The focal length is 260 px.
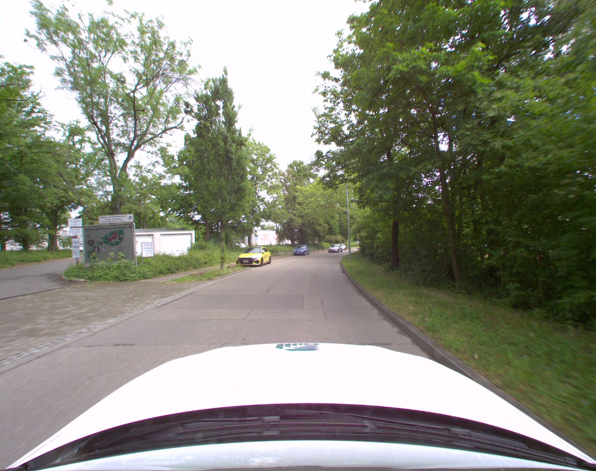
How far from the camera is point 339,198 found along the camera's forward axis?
102ft

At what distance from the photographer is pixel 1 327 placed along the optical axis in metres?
5.07

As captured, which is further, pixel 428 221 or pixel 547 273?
pixel 428 221

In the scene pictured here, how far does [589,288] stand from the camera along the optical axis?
13.4ft

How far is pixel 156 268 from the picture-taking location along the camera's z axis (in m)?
13.6

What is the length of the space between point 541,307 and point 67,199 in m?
37.9

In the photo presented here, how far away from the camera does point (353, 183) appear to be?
823 centimetres

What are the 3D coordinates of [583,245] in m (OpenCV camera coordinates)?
(4.44, 0.16, 4.18)

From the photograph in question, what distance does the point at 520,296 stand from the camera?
211 inches

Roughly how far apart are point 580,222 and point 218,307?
6995 mm

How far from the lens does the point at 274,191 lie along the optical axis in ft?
113

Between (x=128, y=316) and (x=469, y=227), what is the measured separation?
29.6 ft

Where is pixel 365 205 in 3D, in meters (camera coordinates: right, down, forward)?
(3.05, -1.35, 12.04)

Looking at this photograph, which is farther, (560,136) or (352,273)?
(352,273)

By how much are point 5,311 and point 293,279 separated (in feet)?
29.7

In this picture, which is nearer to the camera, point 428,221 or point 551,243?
point 551,243

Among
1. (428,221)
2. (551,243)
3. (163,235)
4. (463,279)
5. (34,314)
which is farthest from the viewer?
(163,235)

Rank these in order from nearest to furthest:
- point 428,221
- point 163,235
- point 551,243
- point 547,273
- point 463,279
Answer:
point 551,243, point 547,273, point 463,279, point 428,221, point 163,235

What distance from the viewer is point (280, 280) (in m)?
11.3

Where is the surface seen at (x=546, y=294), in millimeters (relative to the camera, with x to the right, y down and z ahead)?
(4771, 1127, 5108)

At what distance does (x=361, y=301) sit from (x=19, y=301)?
33.4 ft

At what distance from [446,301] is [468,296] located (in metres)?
1.38

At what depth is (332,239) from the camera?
64.9 metres
